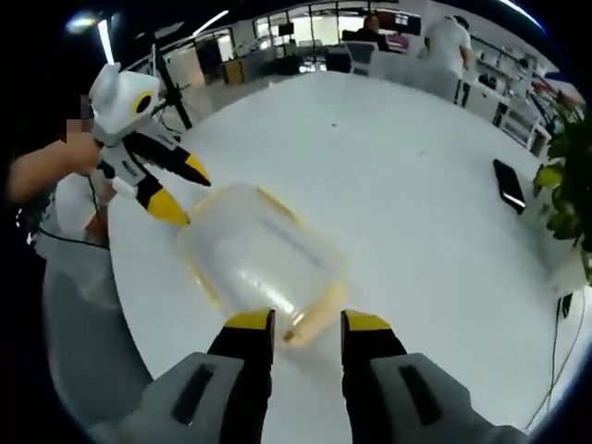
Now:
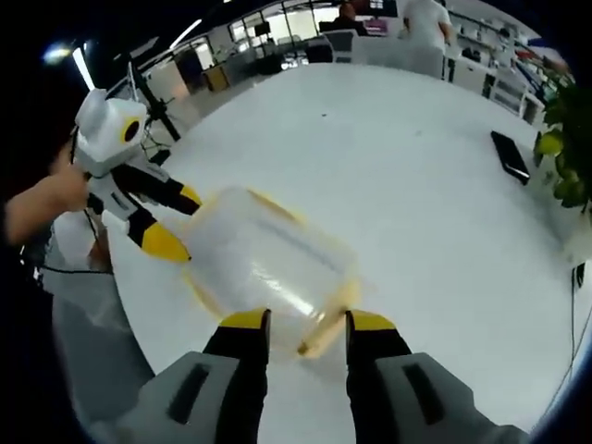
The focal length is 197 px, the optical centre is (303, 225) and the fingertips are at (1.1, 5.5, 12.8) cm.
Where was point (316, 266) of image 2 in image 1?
[310, 268]
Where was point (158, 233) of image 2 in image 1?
[163, 198]
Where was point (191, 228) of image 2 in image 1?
[195, 214]
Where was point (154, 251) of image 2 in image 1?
[158, 214]
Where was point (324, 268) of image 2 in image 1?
[317, 270]
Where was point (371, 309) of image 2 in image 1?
[364, 310]
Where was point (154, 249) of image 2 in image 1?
[159, 212]
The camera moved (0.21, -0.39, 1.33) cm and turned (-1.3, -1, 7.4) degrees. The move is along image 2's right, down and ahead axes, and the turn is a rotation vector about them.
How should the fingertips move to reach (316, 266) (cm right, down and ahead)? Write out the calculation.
Match in image 1: (310, 268)
Lens distortion: small
With the camera's turn undone = (310, 268) rotated by (1.3, 1, -7.4) degrees = (319, 262)
Shift in y = 262 - 266 = -4 px, too small to triangulate
Depth ≈ 18.9 cm
Right of the camera ≈ 1.3 cm
Down from the camera ≈ 4.1 cm
Offset = (right, down, depth) - fingertips = (1.3, 4.1, 18.9) - (1.1, 5.5, 12.8) = (0.2, -1.4, 6.1) cm
Is that point where the fingertips would close? no
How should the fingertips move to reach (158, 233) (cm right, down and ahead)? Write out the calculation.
Match in image 1: (163, 198)
Lens distortion: too large to triangulate
Depth ≈ 13.9 cm
Right of the camera ≈ -12.8 cm
Down from the camera ≈ 0.7 cm
Offset = (right, down, depth) - fingertips = (-12.8, 0.7, 13.9) - (1.1, 5.5, 12.8) = (-13.9, -4.8, 1.1) cm
Is that point where the fingertips would close? no
